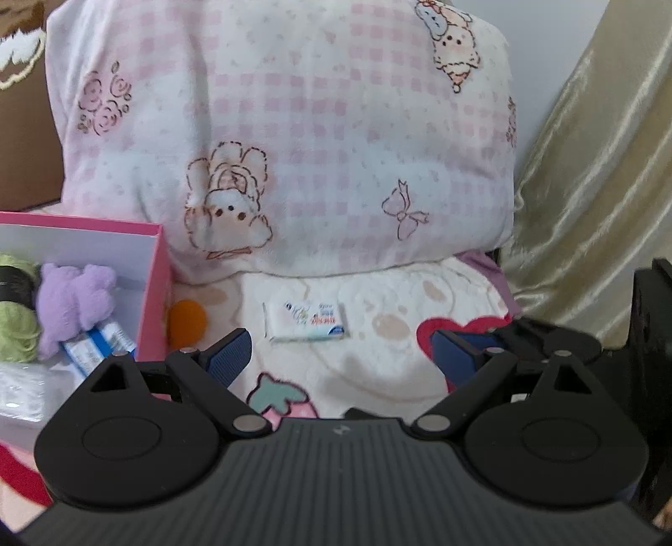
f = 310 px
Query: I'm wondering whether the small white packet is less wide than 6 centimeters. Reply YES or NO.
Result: YES
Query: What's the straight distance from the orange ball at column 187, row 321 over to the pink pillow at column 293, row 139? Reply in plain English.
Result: In the real scene, the orange ball and the pink pillow are separated by 21.7 centimeters, point to point.
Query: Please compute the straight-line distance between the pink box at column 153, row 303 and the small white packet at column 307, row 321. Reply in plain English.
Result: distance from the pink box to the small white packet is roughly 16.0 centimeters
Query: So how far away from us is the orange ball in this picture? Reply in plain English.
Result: The camera sees the orange ball at a depth of 27.7 centimeters.
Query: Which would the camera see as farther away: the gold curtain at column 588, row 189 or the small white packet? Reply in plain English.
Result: Of the pair the gold curtain and the small white packet, the one farther out is the gold curtain.
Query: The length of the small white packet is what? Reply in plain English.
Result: The real-world length of the small white packet comes to approximately 8.2 centimeters.
